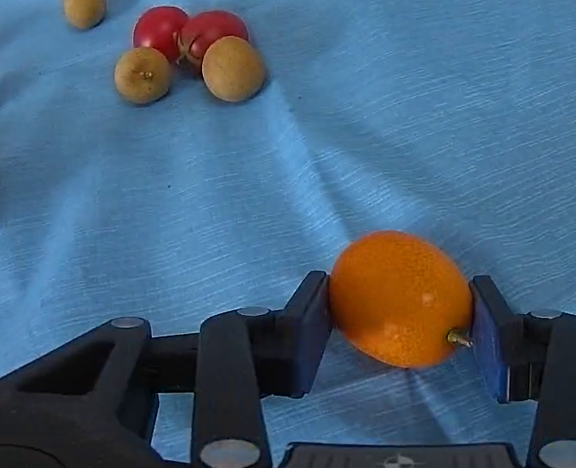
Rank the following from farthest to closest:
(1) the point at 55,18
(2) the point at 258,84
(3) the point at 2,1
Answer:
(3) the point at 2,1, (1) the point at 55,18, (2) the point at 258,84

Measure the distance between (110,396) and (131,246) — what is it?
0.441 feet

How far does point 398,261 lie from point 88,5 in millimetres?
259

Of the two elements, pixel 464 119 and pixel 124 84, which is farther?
pixel 124 84

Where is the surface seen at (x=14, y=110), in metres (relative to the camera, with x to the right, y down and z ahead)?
(-0.147, -0.059, 0.275)

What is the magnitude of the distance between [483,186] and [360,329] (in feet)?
0.29

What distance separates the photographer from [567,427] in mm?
62

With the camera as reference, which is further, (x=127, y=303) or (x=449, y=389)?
(x=127, y=303)

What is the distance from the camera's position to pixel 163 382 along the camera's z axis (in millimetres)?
96

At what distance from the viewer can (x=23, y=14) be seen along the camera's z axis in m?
0.34

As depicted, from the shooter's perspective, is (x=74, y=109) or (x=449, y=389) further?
(x=74, y=109)

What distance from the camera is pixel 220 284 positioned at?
187mm

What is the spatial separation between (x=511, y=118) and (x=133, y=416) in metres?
0.18

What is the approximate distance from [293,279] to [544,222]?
84 millimetres

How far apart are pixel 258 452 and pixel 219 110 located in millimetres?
195

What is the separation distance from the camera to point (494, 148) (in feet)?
0.65

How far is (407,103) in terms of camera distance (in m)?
0.22

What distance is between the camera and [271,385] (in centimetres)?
10.0

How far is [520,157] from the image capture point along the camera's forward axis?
0.19 meters

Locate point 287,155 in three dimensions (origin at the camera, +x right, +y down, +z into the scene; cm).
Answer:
(0.0, -2.9, 21.4)

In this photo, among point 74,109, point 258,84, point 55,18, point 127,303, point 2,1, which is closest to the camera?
point 127,303

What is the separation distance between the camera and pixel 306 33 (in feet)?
0.85

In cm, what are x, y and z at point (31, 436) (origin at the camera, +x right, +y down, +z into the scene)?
(-3.3, 2.6, 6.5)
